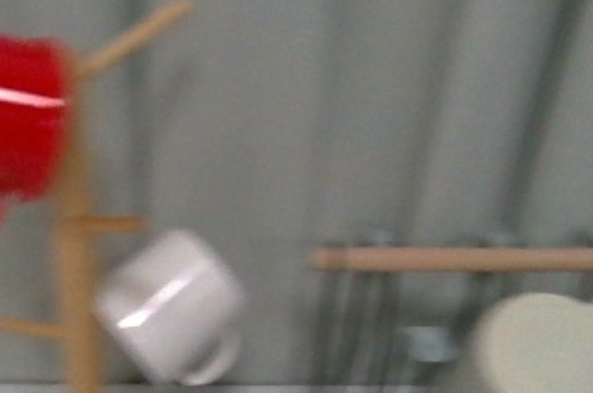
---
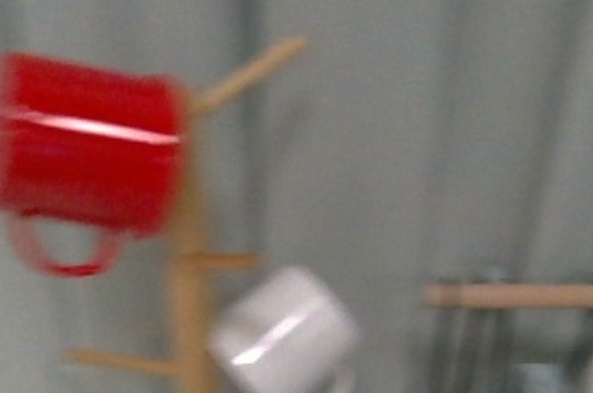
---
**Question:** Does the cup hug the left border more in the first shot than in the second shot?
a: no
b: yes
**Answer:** b: yes

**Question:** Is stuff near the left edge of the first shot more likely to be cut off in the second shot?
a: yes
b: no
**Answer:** b: no

